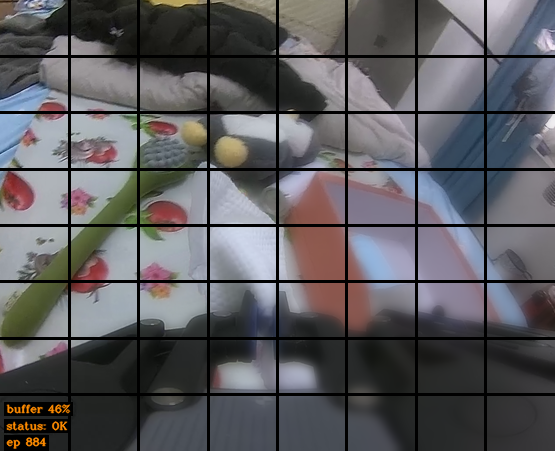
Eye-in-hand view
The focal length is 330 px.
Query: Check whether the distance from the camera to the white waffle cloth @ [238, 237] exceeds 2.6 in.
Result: Yes.
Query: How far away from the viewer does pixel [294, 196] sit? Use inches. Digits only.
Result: 23.2
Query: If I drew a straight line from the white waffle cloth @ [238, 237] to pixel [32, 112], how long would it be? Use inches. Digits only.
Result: 24.9
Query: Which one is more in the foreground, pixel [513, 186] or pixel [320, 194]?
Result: pixel [320, 194]
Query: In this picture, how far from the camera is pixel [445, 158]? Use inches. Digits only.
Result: 97.6
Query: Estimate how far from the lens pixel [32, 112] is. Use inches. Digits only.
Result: 19.7
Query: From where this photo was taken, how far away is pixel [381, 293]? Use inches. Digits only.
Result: 8.4
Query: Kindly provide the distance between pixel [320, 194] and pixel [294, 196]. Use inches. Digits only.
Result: 3.0
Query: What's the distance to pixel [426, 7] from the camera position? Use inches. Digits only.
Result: 67.0
